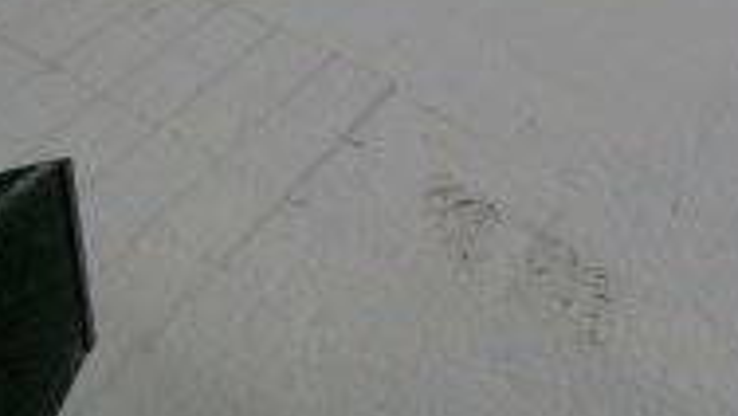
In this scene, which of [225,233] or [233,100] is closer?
[225,233]

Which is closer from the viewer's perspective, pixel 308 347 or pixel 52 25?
pixel 308 347

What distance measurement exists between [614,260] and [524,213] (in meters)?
0.023

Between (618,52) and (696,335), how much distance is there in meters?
0.091

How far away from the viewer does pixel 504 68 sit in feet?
0.753

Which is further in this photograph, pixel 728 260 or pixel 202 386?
pixel 728 260

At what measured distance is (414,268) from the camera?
0.611 feet

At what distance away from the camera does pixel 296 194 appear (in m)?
0.198

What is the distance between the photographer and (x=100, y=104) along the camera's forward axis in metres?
0.213

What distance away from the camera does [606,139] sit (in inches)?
8.46

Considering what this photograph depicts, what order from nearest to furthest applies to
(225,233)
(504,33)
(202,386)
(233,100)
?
(202,386) < (225,233) < (233,100) < (504,33)

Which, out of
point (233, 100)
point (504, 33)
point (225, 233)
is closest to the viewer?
point (225, 233)

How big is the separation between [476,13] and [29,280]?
0.185 metres

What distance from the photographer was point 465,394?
16.8 cm

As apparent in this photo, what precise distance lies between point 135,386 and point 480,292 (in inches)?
2.88

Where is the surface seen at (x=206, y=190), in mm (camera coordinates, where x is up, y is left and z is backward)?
(4, 38, -198)

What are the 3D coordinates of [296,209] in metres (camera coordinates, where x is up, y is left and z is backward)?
(0.000, 0.017, -0.195)

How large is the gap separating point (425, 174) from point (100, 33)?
0.327ft

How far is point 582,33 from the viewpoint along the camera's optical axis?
0.791 ft

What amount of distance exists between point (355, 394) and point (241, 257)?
1.59 inches

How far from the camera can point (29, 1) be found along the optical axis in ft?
0.782

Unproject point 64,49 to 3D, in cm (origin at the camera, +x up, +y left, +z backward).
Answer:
(4.3, 8.2, -22.6)

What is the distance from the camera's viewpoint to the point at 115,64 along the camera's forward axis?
22.3cm
